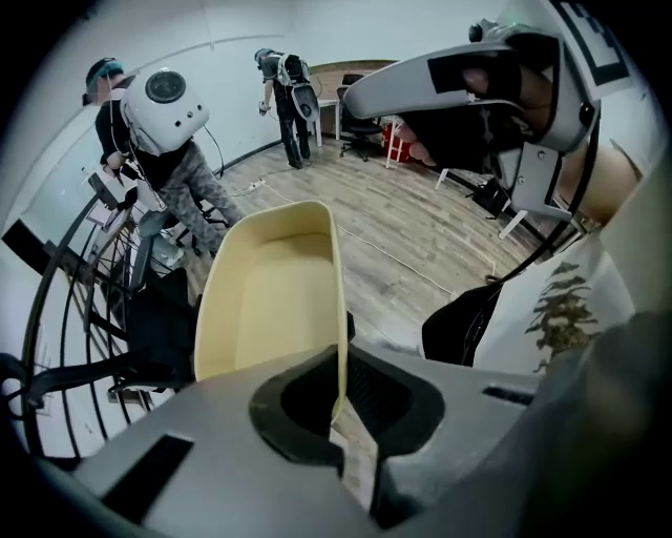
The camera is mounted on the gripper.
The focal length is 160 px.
Report the depth value at the spot at [399, 284]. Report lengths in feet. Digits only. Answer: 3.6
Please identify which of the spot at [440, 191] and the spot at [370, 295] is nearest the camera. Answer: spot at [370, 295]
From where this photo was taken, how far away is the spot at [416, 199] (feet)? Digits only. Answer: 5.3
Give me the range from the camera to the spot at [406, 313]. Report lengths in feet. Digits only. Answer: 3.2
Give me the depth of the spot at [356, 195]. Report lengths in feet. Digits only. Answer: 5.4
How far into the scene is the spot at [286, 187], counting from the camera (feet)? Digits only. Answer: 5.8
